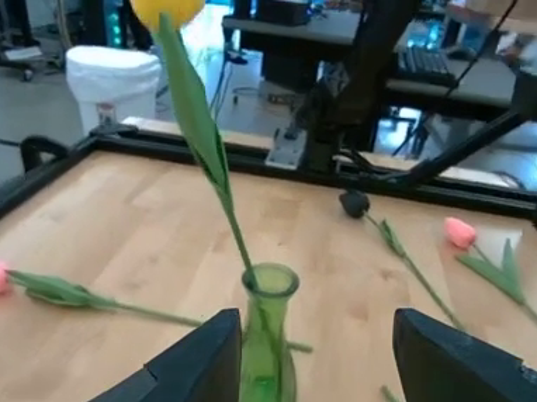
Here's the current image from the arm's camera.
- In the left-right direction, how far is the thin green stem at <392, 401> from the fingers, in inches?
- right by 3.4in
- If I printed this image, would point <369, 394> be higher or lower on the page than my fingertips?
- lower
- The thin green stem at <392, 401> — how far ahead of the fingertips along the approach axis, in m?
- 0.222m
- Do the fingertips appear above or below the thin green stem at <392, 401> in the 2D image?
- above
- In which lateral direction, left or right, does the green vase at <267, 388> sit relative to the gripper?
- left
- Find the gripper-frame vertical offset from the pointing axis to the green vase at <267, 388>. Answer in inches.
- down by 5.9in
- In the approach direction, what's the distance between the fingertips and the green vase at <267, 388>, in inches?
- 7.3in
